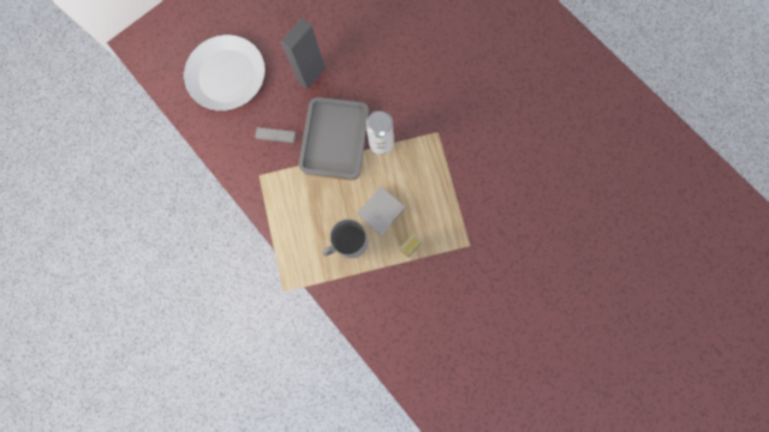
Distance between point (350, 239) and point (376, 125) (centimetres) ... 25.4 cm
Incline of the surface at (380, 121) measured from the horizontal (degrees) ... 0°
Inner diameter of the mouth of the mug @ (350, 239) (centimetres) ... 7.2 cm
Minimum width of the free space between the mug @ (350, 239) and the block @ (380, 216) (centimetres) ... 1.6 cm
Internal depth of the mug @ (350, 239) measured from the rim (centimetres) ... 7.9 cm
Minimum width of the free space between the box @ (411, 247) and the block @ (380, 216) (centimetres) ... 5.2 cm
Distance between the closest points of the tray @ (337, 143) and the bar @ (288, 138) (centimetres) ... 2.4 cm
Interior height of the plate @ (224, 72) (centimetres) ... 1.8 cm
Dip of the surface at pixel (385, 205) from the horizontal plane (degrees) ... 1°
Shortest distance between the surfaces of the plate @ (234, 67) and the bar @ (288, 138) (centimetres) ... 6.2 cm
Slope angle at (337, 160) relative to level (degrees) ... 0°
